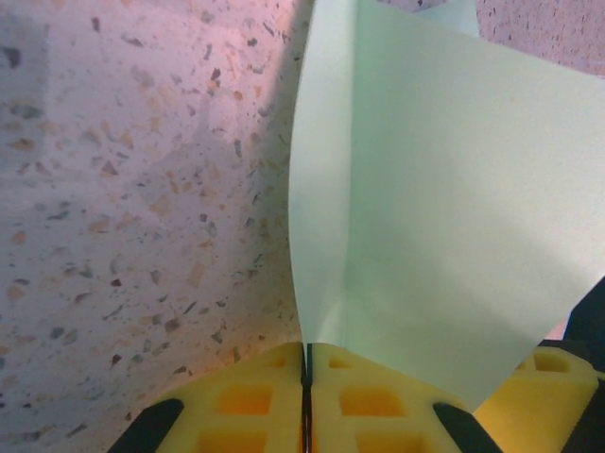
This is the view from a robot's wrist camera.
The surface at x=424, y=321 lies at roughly 102 mm from the camera.
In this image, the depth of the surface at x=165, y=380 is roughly 78 mm.
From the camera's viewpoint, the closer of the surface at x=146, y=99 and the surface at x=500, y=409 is the surface at x=146, y=99.
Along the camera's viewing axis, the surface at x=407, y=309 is 103 mm out.
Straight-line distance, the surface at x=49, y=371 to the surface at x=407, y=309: 83 mm.
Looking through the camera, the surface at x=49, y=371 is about 62 mm away.
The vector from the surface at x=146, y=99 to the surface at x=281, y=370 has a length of 57 mm.
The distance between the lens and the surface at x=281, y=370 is 75 mm.
